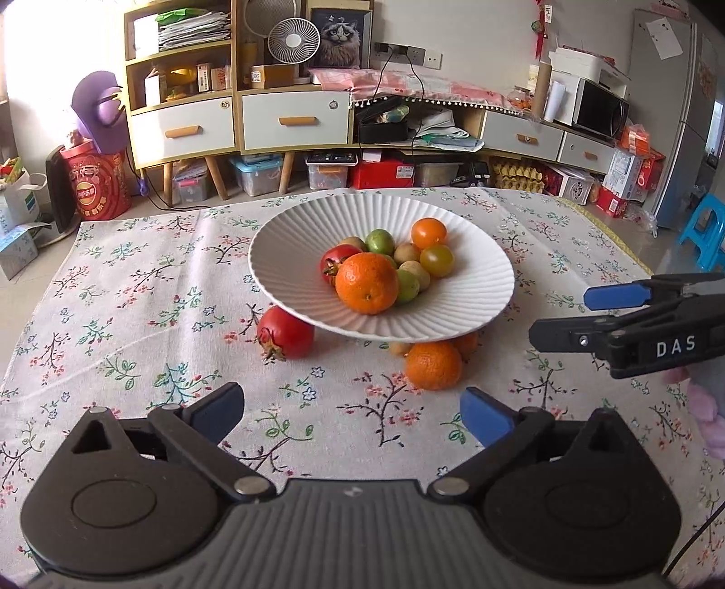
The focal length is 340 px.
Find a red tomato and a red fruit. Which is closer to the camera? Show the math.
Red tomato: pixel (331, 263), depth ≈ 24.4 cm
Red fruit: pixel (285, 336), depth ≈ 21.3 cm
Comparison: 21.3 < 24.4
Closer to the camera: red fruit
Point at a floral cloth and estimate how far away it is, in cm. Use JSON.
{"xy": [152, 309], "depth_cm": 25.2}
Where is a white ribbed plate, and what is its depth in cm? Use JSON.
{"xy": [288, 248], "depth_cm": 27.7}
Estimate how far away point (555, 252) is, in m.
0.35
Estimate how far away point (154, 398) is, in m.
0.20
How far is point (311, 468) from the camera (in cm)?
17.5
